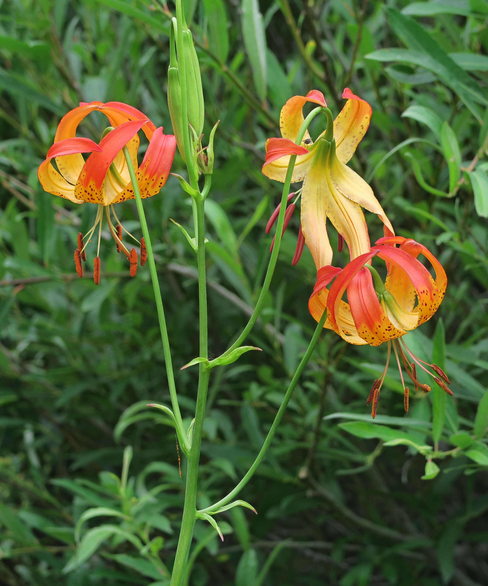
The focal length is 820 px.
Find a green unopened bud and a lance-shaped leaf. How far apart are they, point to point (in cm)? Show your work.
Green unopened bud: at (193, 84), depth ≈ 44.5 cm
Lance-shaped leaf: at (229, 357), depth ≈ 43.6 cm
Difference across the image ≈ 14.8 cm
Depth difference = 44.5 − 43.6 = 0.9 cm
Total distance = √(difference across the image² + depth difference²) = √(14.8² + 0.9²) = 14.8 cm
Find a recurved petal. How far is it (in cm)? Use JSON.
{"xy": [103, 162], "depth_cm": 43.7}
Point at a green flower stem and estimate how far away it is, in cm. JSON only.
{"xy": [155, 294], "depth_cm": 43.6}
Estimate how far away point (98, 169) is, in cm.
43.9
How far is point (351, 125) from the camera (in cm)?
47.6
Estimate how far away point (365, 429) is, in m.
0.575
